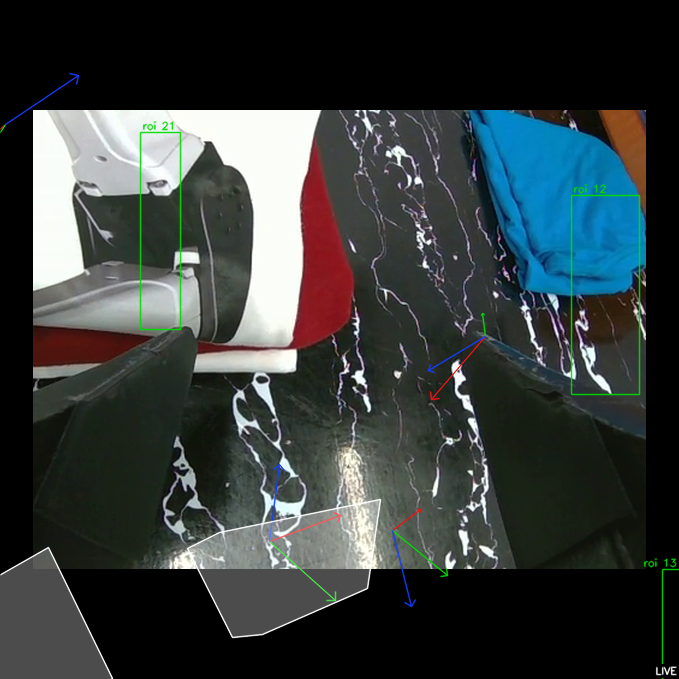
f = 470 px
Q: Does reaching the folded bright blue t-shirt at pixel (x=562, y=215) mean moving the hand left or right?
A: Right
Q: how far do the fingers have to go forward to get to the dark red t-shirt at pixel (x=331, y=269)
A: 7.0 cm
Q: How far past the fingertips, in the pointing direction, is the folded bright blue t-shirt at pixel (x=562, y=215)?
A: 25.8 cm
